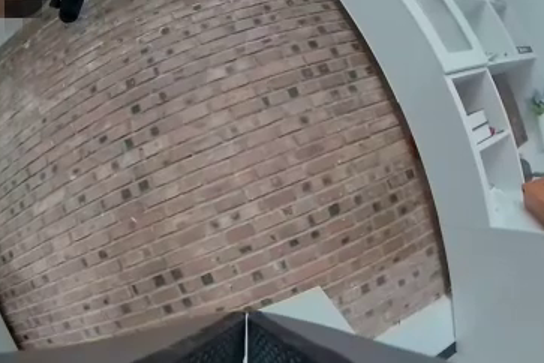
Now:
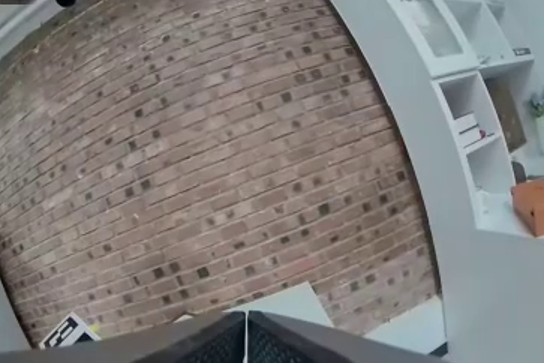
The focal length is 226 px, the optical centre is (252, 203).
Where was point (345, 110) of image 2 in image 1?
[353, 106]
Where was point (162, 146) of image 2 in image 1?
[162, 144]
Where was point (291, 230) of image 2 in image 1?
[300, 232]
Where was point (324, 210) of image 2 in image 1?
[334, 211]
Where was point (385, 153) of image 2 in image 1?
[394, 151]
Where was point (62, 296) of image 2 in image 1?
[55, 306]
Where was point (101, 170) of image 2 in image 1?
[95, 170]
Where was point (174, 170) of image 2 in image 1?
[175, 169]
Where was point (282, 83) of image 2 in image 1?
[288, 77]
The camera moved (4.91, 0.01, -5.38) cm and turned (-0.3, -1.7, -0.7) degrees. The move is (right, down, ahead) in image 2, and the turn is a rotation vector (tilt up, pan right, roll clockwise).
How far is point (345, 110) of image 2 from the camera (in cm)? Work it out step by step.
Same point in image 1: (353, 106)
Lens distortion: too large to triangulate
Depth by eye: about 86.6 cm
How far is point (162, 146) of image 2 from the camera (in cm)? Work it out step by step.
Same point in image 1: (162, 144)
Lens distortion: small
Without the rotation = (162, 144) rotated by (0.3, 1.7, 0.7) degrees = (170, 142)
Parallax in x = 170 - 162 = 8 px, too small to triangulate
Depth by eye: about 86.5 cm
